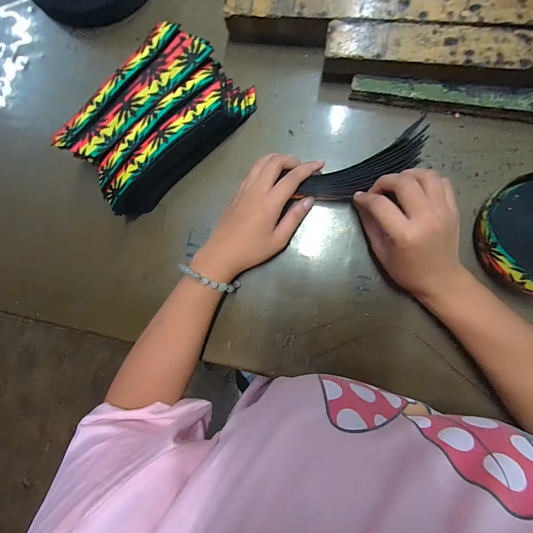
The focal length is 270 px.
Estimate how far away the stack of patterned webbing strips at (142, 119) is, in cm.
30.9
